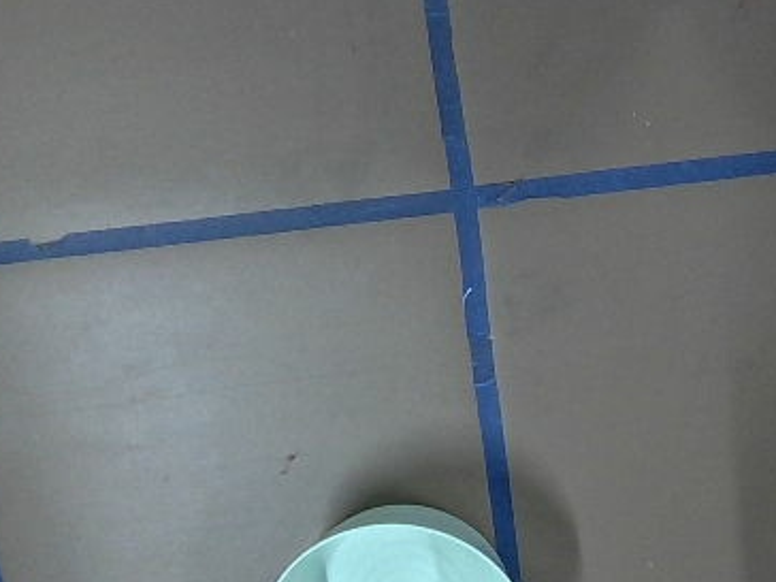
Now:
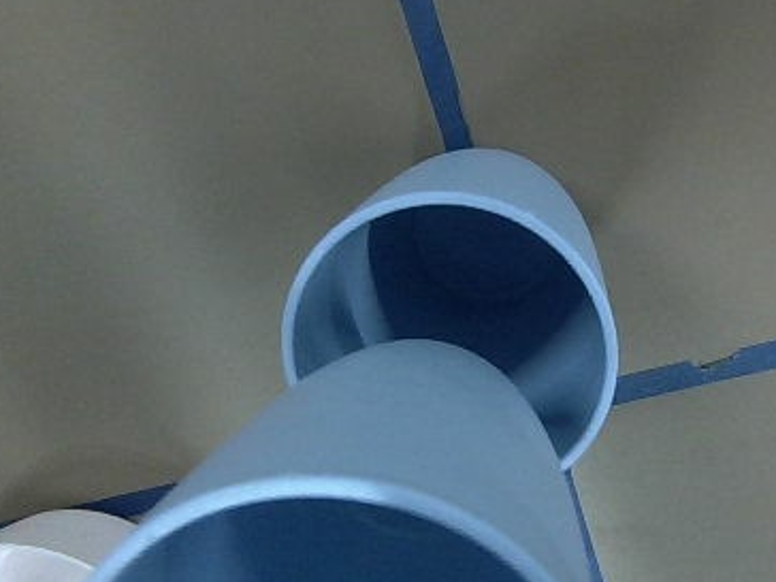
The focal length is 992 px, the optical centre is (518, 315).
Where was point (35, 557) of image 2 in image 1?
out of view
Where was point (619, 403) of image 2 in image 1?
out of view
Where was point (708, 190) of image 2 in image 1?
[43, 106]
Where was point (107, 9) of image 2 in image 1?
out of view
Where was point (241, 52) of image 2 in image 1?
out of view
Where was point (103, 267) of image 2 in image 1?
out of view
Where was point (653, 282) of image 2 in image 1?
[1, 172]
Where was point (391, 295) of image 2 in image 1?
out of view
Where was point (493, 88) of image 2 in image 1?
out of view
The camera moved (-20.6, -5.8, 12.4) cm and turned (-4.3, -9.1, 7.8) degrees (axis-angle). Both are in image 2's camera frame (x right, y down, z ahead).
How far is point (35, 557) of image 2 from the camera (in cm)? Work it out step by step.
In image 1: out of view, so can't triangulate
Depth ≈ 38.9 cm
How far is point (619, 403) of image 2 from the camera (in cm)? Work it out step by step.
In image 1: out of view, so can't triangulate
Depth ≈ 34.3 cm
